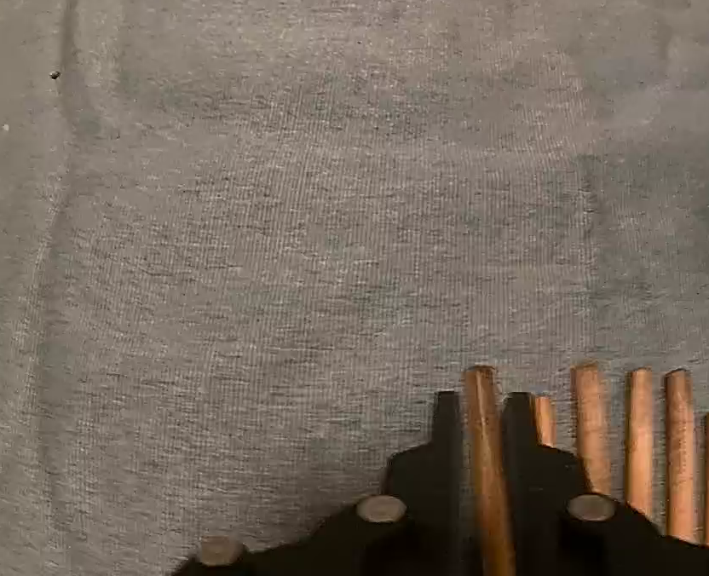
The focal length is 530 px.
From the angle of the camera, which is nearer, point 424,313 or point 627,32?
point 424,313

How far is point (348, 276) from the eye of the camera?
0.137 meters

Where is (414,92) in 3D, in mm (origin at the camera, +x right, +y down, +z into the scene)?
(17, -62, 159)

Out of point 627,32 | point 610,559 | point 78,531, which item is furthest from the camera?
point 627,32

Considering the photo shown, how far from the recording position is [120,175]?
0.149 meters

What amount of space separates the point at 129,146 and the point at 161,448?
92mm

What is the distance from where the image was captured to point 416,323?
0.133m

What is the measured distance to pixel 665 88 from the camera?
164 millimetres

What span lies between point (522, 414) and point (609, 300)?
51 millimetres

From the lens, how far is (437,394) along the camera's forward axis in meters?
0.123

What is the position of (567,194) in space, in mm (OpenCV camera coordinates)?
(63, -28, 146)

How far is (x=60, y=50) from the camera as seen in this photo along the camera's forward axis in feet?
0.560

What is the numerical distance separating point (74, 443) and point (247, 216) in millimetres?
79

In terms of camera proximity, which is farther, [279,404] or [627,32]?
[627,32]

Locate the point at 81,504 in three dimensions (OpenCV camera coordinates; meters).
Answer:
(-0.075, 0.056, 0.117)

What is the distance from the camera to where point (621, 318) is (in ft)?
0.434

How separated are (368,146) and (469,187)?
0.032 metres

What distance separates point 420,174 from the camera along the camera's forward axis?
148 millimetres

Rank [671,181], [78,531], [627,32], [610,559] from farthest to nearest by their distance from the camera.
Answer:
[627,32]
[671,181]
[78,531]
[610,559]

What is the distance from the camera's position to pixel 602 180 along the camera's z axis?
148mm

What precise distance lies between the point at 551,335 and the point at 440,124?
0.072 metres

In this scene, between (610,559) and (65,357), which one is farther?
(65,357)

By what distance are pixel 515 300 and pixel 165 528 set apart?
0.109 metres
